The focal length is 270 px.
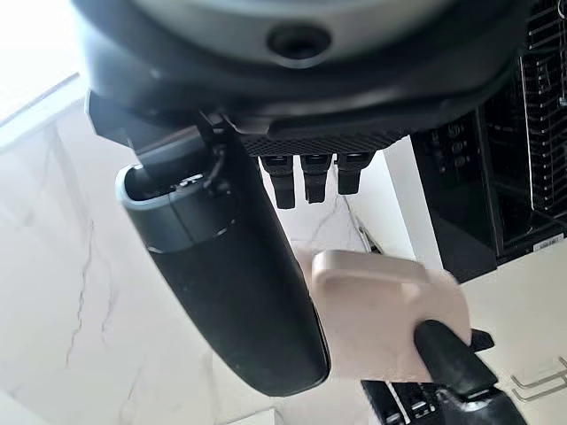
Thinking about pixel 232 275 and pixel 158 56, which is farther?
pixel 232 275

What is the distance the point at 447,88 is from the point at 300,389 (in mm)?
94

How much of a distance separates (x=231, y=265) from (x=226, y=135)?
0.100ft

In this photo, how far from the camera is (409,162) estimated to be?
379 mm

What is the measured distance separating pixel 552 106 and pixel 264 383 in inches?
21.57

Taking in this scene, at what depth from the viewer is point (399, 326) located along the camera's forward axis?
0.522ft

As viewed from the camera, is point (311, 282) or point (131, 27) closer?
point (131, 27)

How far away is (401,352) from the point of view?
0.16 metres

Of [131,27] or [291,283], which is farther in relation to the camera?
[291,283]

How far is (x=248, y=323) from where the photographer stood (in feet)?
0.24

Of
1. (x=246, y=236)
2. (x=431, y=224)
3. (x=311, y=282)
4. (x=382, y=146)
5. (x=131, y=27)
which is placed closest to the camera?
(x=131, y=27)

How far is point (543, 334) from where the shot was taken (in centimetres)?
58.7

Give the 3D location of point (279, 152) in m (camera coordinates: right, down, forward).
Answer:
(-0.002, -0.025, 0.095)

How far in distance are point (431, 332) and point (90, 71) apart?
17.7cm

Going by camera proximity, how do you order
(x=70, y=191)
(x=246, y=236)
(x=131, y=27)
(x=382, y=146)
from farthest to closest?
(x=70, y=191)
(x=382, y=146)
(x=246, y=236)
(x=131, y=27)

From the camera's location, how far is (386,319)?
15.8cm

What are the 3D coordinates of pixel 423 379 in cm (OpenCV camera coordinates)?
(8.6, 9.8, 16.7)

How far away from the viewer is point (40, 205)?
805 mm

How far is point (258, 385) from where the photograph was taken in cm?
8.7

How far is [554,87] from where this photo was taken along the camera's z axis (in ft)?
1.24

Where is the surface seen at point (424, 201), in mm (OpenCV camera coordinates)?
(212, -31, 404)

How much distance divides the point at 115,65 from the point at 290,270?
2.34 inches

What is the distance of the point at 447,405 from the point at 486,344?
5.3cm
